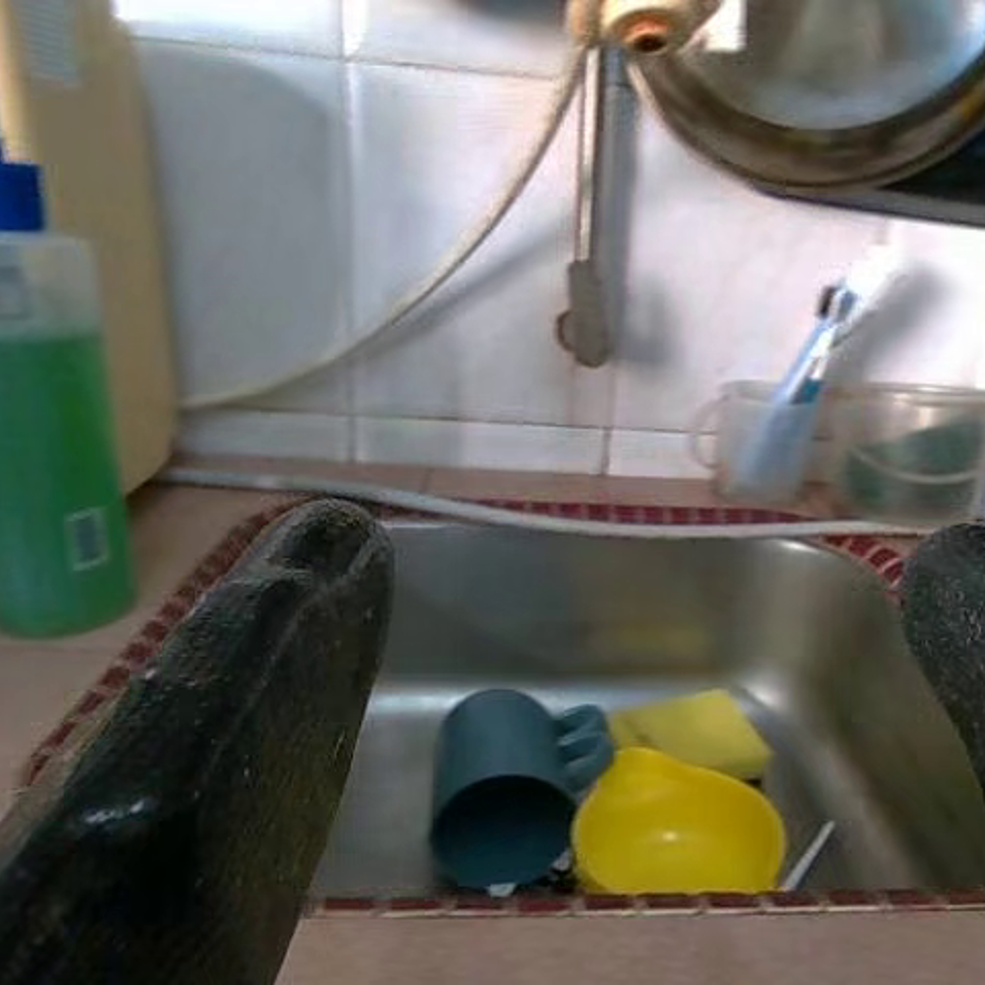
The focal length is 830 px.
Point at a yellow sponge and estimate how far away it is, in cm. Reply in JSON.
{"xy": [700, 723], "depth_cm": 56.2}
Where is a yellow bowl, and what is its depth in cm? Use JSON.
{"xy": [680, 825], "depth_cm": 44.4}
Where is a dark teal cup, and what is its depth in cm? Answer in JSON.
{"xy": [501, 784], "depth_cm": 47.0}
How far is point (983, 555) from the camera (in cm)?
9.0
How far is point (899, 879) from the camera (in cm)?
45.5
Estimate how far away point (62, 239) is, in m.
0.34
